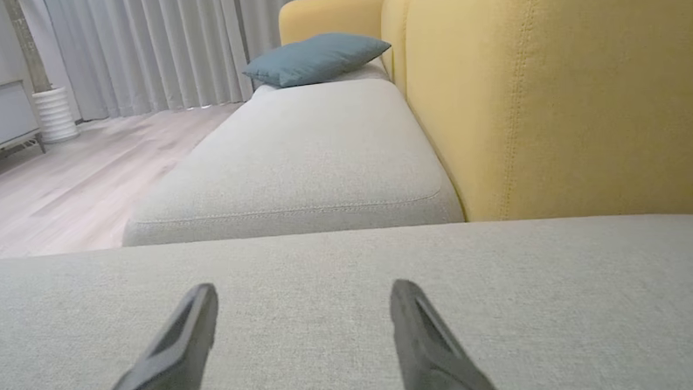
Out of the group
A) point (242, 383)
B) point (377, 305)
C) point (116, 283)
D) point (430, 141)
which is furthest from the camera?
point (430, 141)

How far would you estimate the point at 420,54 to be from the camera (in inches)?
47.69

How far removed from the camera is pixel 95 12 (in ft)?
11.840

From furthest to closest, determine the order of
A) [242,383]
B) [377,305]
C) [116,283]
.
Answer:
[116,283], [377,305], [242,383]

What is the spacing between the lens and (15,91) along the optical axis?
2.663 meters

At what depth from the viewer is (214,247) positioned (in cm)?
46.7

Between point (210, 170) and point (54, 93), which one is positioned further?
point (54, 93)

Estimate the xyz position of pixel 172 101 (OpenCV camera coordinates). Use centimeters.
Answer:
(-156.0, -83.4, 386.7)

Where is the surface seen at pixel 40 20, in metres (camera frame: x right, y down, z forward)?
(-2.533, -1.460, 3.504)

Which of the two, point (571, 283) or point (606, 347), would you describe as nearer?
point (606, 347)

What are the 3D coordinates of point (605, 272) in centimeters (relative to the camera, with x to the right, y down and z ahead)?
(20.8, 6.3, 36.3)

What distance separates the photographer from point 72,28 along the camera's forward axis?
11.967ft

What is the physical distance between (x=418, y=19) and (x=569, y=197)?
0.852 meters

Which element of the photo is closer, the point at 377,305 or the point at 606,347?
the point at 606,347

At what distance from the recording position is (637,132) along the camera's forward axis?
54.0 centimetres

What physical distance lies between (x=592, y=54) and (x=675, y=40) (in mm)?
83

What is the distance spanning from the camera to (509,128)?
57.6 centimetres

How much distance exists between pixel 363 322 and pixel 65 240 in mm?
1529

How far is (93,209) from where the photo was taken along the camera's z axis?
5.618ft

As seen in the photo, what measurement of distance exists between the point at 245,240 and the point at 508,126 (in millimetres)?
354

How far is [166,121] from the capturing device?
339.0 cm

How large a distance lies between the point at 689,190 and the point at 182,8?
3.819 metres

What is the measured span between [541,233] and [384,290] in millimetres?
190
